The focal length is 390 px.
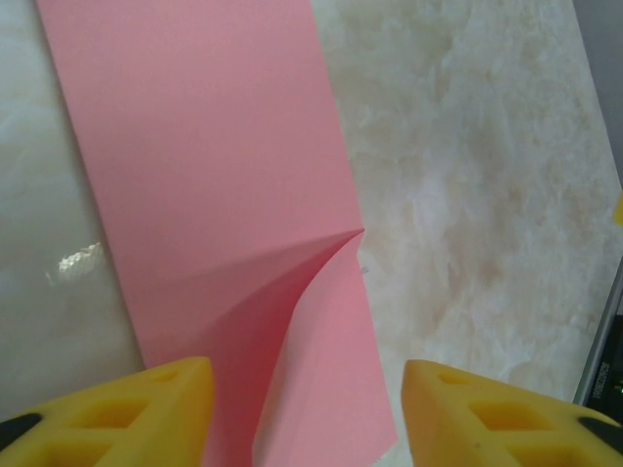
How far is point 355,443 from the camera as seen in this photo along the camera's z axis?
157 millimetres

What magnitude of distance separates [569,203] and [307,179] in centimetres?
30.0

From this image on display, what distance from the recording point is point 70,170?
102 mm

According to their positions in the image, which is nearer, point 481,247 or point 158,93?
point 158,93

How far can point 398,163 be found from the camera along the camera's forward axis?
7.58 inches

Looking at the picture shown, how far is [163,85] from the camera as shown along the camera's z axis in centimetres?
12.1

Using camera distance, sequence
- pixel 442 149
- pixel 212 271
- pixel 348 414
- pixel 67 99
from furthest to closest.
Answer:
pixel 442 149, pixel 348 414, pixel 212 271, pixel 67 99

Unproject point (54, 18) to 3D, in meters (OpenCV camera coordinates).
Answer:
(-0.070, -0.059, 0.103)

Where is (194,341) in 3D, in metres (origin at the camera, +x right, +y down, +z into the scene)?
(-0.037, 0.034, 0.119)

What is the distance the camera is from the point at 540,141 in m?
0.315

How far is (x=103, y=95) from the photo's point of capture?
0.358 ft

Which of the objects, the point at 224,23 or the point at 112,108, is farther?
the point at 224,23

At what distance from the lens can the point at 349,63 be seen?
0.177 metres

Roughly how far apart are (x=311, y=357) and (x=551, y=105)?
0.326 metres

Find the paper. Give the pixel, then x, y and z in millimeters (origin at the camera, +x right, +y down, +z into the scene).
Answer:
(321, 370), at (4, 54, 150)

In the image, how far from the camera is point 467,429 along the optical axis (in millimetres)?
61

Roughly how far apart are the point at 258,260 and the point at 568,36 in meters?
0.428
